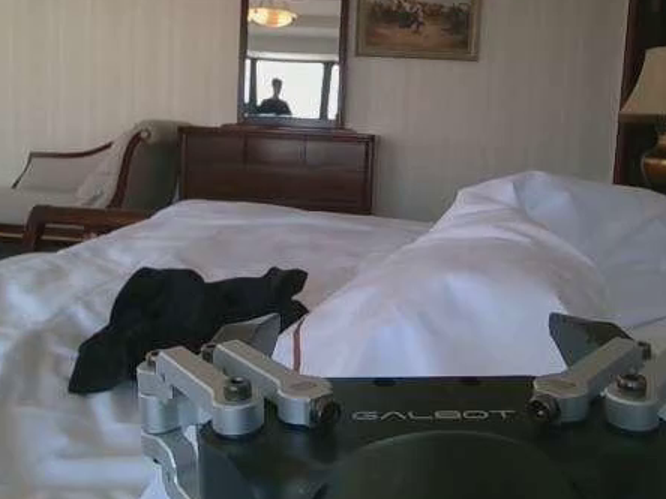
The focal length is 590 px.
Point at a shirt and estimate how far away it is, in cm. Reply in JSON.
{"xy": [179, 315], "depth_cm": 72.2}
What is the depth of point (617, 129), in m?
3.721
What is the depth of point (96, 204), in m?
3.236
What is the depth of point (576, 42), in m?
3.735
